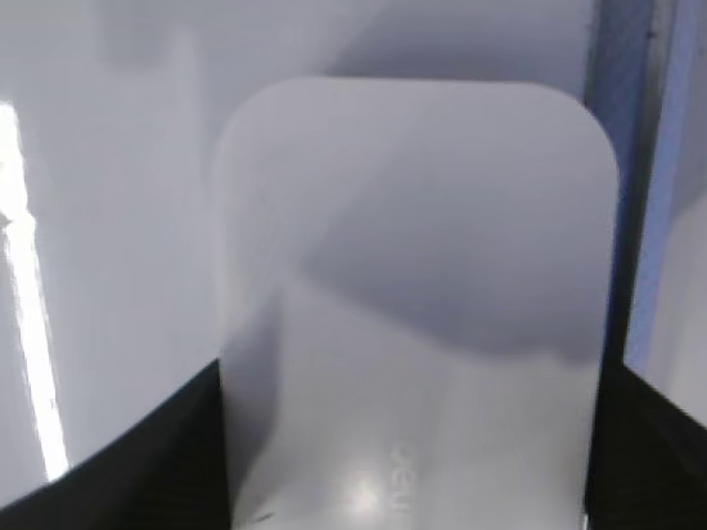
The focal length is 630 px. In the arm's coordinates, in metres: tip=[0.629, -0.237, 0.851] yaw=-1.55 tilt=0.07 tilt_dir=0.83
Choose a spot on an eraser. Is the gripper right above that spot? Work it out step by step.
Eraser: at (411, 272)
Where the gripper would land: (408, 394)
Gap right in the picture ≈ 0.001 m
Gap up in the picture ≈ 0.031 m
Picture right, in the arm's axes = (cos(yaw), sin(yaw)) = (cos(-1.55), sin(-1.55)) = (0.021, -1.000)
Picture up, in the arm's axes = (-sin(yaw), cos(yaw)) = (1.000, 0.021)
Move = gap right · picture right + gap up · picture up = 0.001 · (0.021, -1.000) + 0.031 · (1.000, 0.021) = (0.031, 0.000) m
Target = tip + move = (0.629, -0.237) + (0.031, 0.000) = (0.660, -0.237) m
Length of the move = √(0.031² + 0.000²) = 0.031 m
Lined up (within 0.02 m)? 0.031 ≥ 0.02, so no
